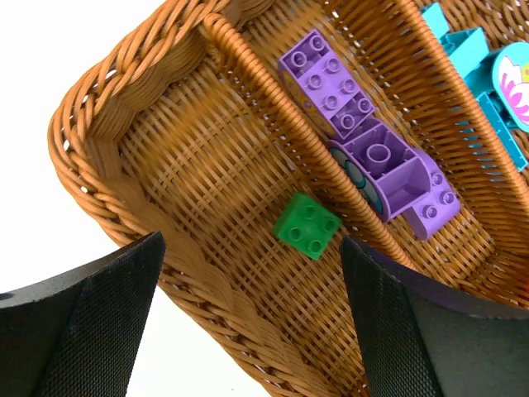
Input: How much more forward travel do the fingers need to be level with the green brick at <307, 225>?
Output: Approximately 3.4 cm.
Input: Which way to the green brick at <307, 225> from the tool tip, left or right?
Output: right
